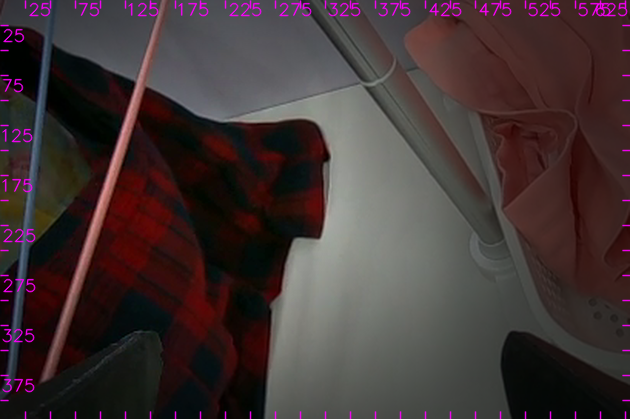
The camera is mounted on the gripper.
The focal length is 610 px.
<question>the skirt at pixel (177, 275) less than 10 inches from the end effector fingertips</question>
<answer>no</answer>
